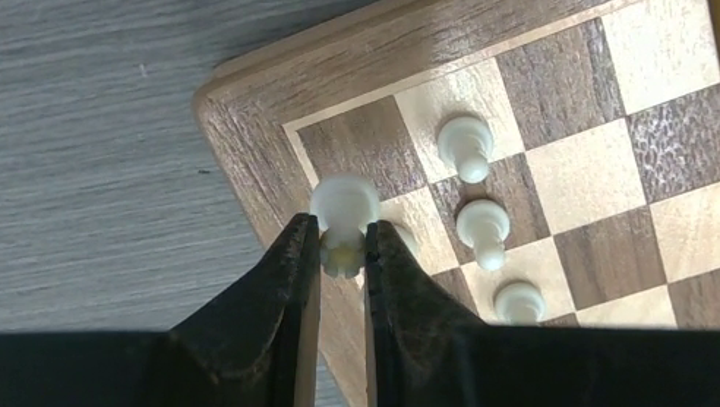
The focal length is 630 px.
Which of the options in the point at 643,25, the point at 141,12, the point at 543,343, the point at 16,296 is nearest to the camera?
the point at 543,343

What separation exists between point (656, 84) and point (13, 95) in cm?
20.0

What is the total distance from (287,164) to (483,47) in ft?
0.216

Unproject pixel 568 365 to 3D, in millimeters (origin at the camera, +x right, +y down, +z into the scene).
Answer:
(11, 8, 34)

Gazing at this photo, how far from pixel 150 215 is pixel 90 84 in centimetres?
5.0

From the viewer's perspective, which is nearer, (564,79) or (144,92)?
(564,79)

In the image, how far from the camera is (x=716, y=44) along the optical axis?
172 mm

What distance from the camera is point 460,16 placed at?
0.167m

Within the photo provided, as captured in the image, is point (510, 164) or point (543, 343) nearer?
point (543, 343)

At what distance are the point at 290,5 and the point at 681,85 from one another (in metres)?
0.116

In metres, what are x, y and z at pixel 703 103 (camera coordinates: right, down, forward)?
(0.097, -0.029, 0.178)

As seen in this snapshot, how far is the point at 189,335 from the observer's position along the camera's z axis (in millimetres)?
81

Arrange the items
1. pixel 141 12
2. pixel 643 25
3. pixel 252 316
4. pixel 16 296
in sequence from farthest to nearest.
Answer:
pixel 16 296, pixel 141 12, pixel 643 25, pixel 252 316

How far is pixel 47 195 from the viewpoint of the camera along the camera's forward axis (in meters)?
0.221

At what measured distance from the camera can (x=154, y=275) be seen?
0.236m

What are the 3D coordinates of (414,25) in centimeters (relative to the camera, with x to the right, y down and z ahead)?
(1.5, -4.8, 16.9)

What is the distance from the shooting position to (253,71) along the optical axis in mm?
176

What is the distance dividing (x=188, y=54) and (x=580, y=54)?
11.9cm

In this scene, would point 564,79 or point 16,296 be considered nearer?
point 564,79

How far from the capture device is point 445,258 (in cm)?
20.2

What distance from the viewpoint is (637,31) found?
0.554 feet

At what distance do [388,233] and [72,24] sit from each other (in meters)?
0.131

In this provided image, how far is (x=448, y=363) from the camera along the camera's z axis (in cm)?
4.1
